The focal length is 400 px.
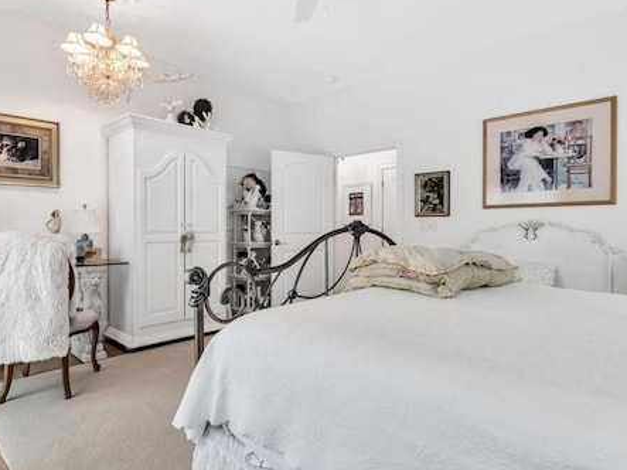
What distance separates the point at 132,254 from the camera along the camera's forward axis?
3.41 m

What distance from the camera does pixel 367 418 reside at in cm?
85

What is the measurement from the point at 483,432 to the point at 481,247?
10.6ft

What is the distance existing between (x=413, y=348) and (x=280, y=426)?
38cm

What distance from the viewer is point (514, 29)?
3.42m

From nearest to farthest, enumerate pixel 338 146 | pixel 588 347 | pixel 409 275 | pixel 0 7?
pixel 588 347 → pixel 409 275 → pixel 0 7 → pixel 338 146

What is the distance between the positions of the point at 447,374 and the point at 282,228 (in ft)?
12.4

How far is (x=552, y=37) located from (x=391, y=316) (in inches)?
127

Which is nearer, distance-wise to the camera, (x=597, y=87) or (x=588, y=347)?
(x=588, y=347)

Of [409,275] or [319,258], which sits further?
[319,258]

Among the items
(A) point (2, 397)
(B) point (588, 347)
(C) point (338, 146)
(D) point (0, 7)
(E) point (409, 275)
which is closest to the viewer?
(B) point (588, 347)

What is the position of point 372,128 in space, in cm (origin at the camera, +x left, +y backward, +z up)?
(-63, -451, 117)

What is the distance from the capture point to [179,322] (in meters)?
3.73

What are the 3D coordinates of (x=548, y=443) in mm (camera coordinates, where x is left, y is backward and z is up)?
(-359, -653, -323)

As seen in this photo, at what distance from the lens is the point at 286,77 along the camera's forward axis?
176 inches

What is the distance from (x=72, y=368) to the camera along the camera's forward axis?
9.75 feet

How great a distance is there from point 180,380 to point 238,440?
72.9 inches

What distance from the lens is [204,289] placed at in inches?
59.5

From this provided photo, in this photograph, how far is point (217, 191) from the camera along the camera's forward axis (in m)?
4.02

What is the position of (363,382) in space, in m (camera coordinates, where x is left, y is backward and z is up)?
(-0.10, -0.88, -0.32)

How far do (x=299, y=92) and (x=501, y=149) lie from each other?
2415 mm

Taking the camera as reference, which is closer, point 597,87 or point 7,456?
point 7,456

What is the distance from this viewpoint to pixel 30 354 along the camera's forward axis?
2.28 metres
